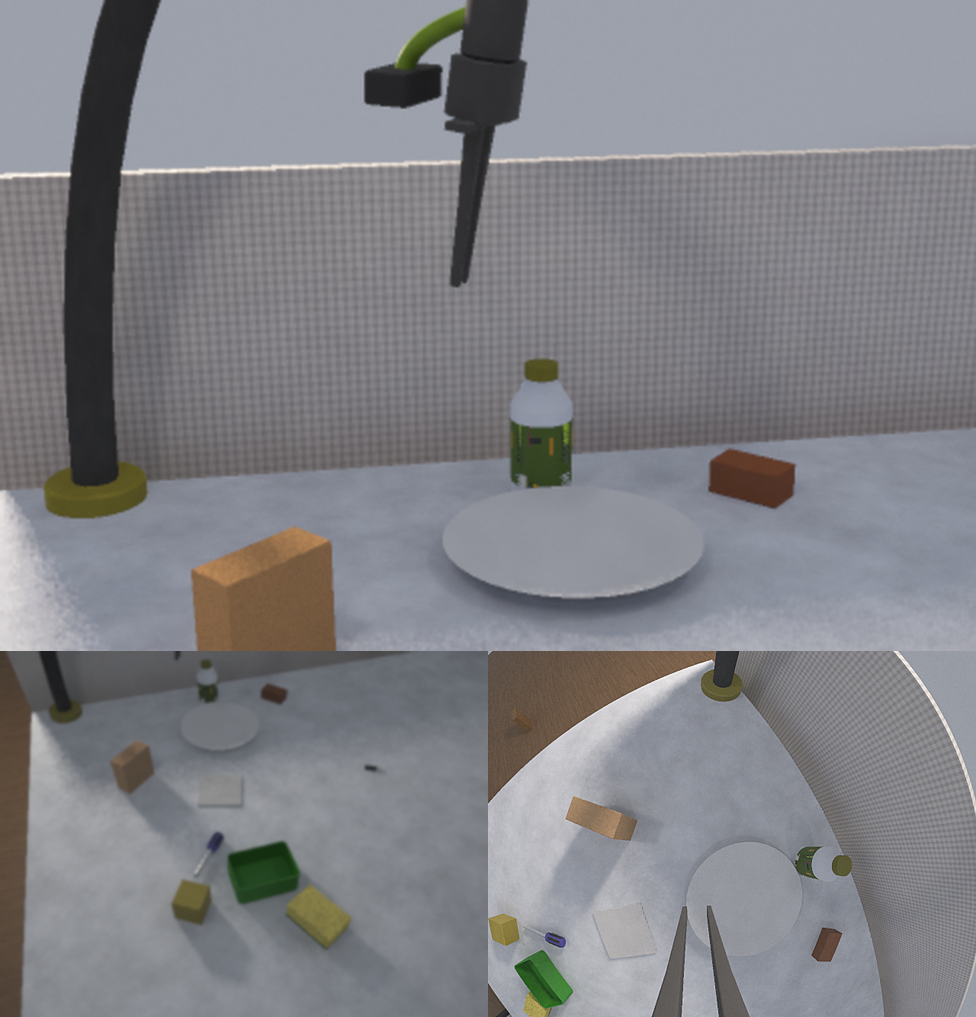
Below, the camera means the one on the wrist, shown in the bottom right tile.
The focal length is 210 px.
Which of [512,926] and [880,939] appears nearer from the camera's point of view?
[512,926]

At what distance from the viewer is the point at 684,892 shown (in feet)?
1.18

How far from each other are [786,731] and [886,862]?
0.36m

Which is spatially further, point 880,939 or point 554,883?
point 880,939

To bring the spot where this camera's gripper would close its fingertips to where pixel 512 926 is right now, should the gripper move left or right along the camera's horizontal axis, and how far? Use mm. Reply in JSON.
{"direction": "left", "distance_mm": 462}

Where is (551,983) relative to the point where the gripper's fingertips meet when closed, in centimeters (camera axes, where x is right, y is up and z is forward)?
(-34.2, -27.5, 12.8)

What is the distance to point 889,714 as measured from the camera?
211 mm

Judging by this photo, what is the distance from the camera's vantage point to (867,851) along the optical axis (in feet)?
1.36

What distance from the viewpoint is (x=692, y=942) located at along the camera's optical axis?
1.171ft

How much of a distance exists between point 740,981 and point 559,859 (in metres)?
0.44

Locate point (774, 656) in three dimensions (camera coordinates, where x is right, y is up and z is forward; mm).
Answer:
(97, 343, 316)

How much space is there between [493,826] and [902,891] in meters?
0.95

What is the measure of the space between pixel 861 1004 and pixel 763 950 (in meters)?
0.46

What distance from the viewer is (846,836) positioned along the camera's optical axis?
1.525ft

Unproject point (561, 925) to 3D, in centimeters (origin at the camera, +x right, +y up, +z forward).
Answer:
(-33.9, -19.0, 30.9)

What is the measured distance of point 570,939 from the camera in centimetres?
31.1

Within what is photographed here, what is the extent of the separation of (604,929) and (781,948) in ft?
1.14

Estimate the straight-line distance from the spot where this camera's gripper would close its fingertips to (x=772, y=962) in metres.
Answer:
0.35

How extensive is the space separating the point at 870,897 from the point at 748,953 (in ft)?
1.15

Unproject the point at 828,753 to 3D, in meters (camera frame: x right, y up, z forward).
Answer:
(0.194, 0.157, 0.381)

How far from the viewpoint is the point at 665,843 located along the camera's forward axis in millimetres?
359

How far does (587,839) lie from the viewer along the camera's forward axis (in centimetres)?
33.3

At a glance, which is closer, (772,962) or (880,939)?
(772,962)

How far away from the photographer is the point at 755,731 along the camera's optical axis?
15.81 inches
